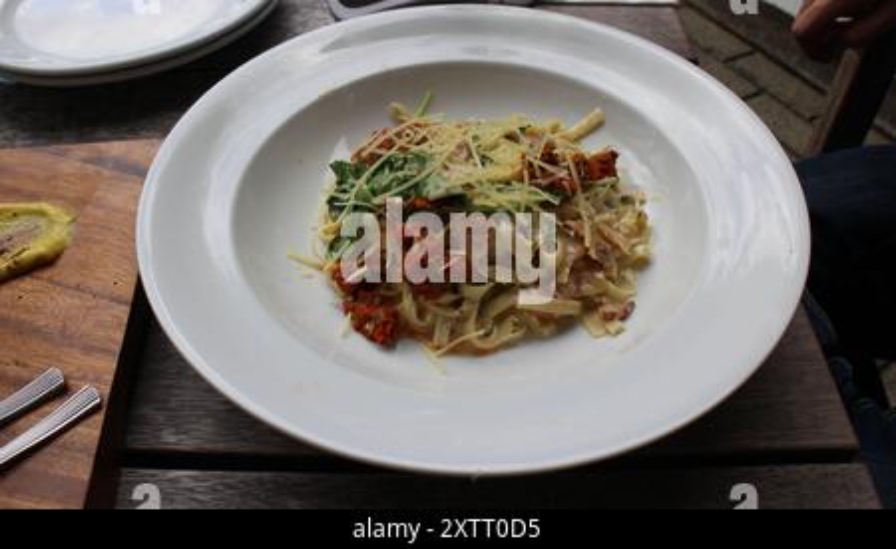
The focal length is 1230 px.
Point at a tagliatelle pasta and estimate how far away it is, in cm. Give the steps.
Pixel: (486, 189)
Endpoints: (323, 221), (650, 237)
Size in the image = √((650 - 323)² + (237 - 221)²) = 327 px
True size ≈ 14.5 cm
Depth = focal length × true size / size in the image = 1230 × 14.5 / 327 = 54.5 cm
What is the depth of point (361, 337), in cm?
51.3
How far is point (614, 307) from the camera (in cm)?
52.4
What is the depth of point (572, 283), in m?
0.530
